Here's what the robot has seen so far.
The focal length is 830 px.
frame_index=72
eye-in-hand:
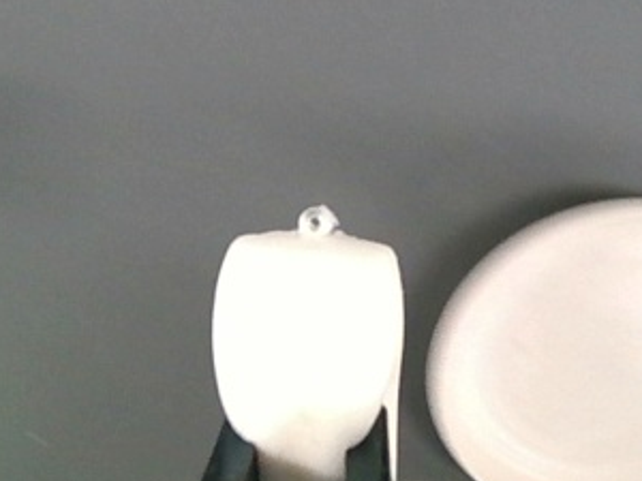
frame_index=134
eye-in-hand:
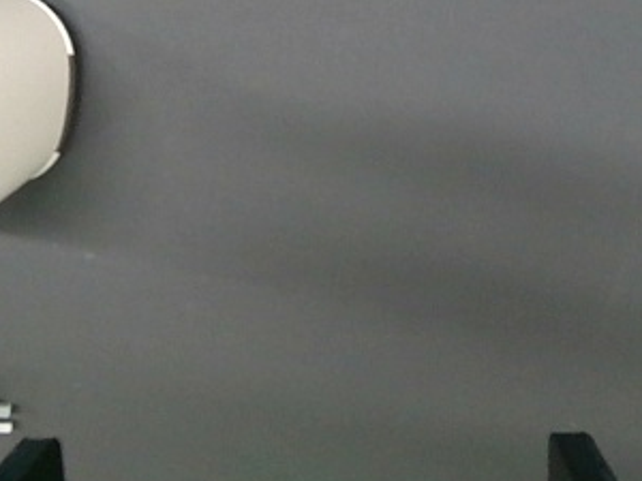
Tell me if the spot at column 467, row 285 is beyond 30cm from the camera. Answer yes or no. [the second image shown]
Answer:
yes
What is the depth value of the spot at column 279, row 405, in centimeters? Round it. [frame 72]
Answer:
approximately 14cm
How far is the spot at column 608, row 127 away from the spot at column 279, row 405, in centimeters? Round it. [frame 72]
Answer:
approximately 30cm
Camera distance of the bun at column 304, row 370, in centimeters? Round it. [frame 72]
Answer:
approximately 14cm
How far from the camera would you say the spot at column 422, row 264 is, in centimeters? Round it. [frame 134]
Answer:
approximately 60cm
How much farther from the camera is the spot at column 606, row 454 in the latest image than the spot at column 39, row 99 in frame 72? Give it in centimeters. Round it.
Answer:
25cm
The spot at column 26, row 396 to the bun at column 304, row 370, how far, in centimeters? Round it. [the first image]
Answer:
approximately 39cm
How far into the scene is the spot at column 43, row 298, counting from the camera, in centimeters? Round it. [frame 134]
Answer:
approximately 64cm
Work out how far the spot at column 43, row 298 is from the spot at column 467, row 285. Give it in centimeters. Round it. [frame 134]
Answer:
approximately 32cm
